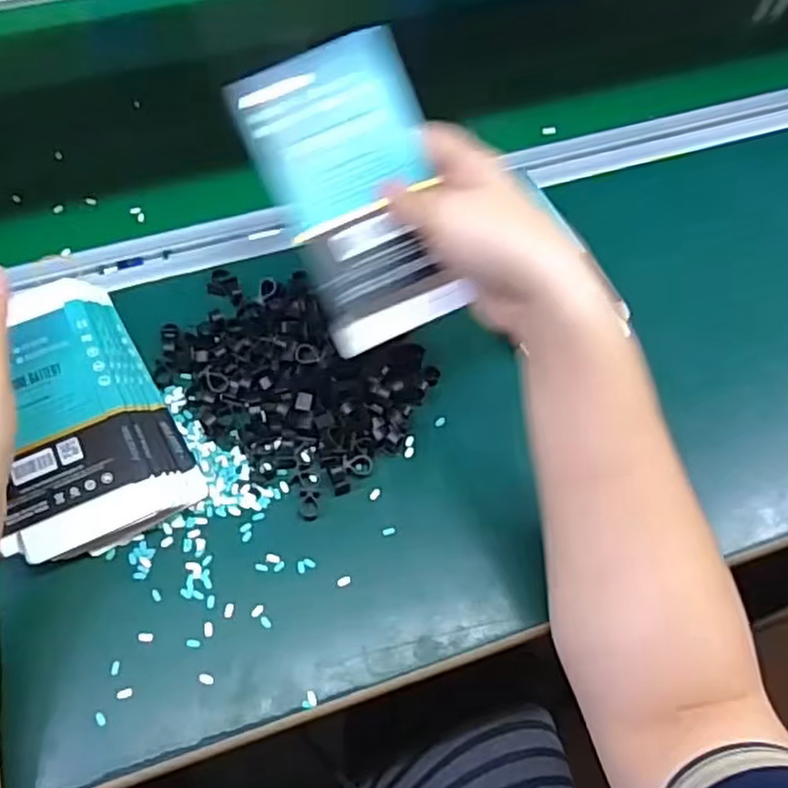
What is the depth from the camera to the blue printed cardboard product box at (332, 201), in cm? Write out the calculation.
Opposite edges: (302, 54), (422, 328)
Actual size parallel to the image plane ≈ 16.0 cm
Size in pixels = √((422 − 302)² + (328 − 54)²) = 299 px
Focal length ≈ 710 px
Depth = focal length × actual size / size in pixels = 710 × 16.0 / 299 = 38.0 cm
